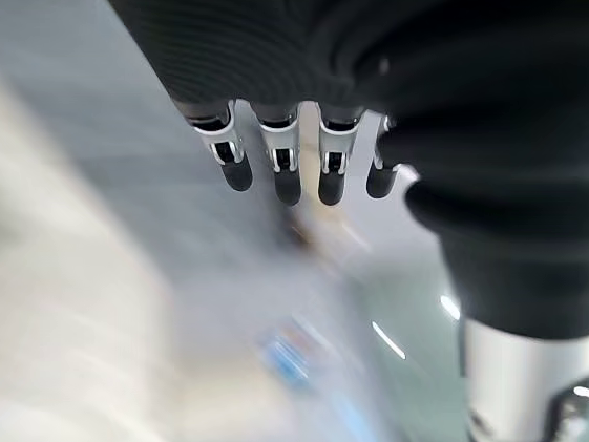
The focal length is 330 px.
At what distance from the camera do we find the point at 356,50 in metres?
0.056

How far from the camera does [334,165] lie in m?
0.143

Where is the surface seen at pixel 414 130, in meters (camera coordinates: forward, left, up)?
(0.063, -0.023, 0.017)

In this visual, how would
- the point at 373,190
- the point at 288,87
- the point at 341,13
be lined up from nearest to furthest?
the point at 341,13 < the point at 288,87 < the point at 373,190

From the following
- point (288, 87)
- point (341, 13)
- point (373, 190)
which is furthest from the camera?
point (373, 190)

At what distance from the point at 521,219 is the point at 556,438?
6.5cm

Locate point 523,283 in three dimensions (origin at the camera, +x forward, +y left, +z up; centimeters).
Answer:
(6.9, -5.1, -1.4)

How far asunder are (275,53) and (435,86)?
30 millimetres

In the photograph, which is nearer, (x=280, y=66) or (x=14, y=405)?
(x=280, y=66)

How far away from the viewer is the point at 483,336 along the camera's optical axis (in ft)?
0.264

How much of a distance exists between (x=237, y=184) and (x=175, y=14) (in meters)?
0.108

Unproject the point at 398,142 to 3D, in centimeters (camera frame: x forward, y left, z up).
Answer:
(6.7, -2.1, 1.6)

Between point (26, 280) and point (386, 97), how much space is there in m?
0.293

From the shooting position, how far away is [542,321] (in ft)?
0.234

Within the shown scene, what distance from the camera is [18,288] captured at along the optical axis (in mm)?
240

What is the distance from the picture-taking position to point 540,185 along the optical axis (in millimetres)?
56

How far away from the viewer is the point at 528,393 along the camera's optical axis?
0.078 metres

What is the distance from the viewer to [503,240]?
0.065 m

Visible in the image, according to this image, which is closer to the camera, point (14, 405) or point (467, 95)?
point (467, 95)

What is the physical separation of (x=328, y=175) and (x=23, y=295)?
0.787 feet

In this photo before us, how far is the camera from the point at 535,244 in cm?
6.2

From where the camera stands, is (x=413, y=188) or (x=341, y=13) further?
(x=413, y=188)
